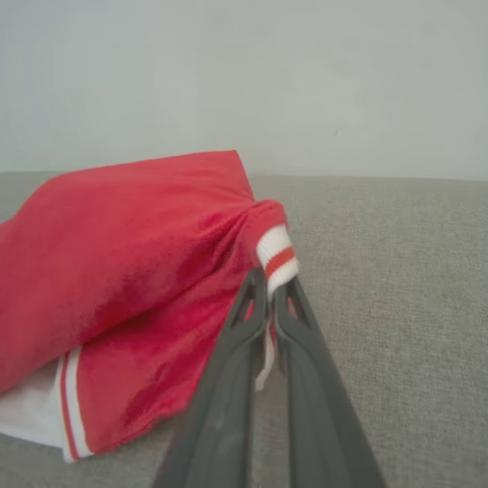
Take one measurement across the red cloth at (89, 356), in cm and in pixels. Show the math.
Physical span ≈ 9.8 cm
Endpoints: (17, 212), (130, 438)
Span in pixels = √((130 − 17)² + (438 − 212)²) = 253 px
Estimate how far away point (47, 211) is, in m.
0.125
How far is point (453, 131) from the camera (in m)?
0.412
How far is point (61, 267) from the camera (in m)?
0.121
